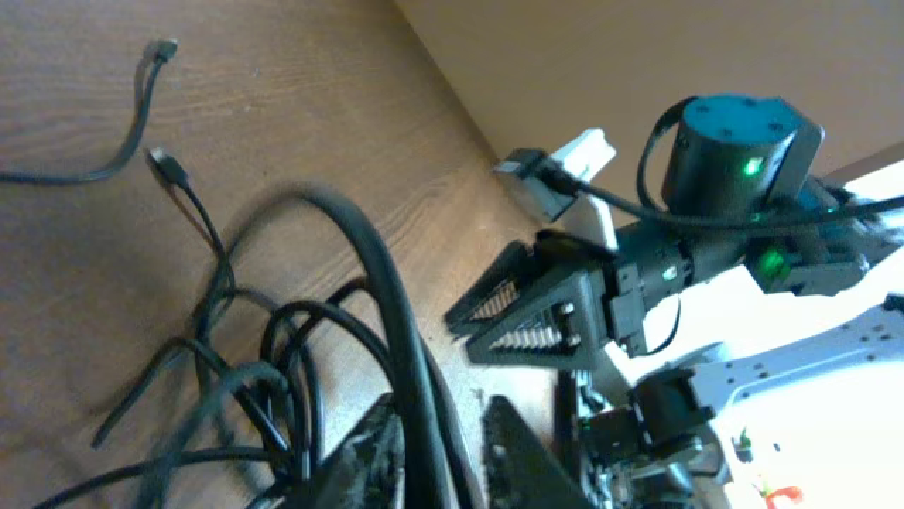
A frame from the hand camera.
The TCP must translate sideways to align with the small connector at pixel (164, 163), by one hundred seventy-three millimetres left.
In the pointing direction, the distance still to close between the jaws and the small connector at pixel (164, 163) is one hundred ninety-eight millimetres.
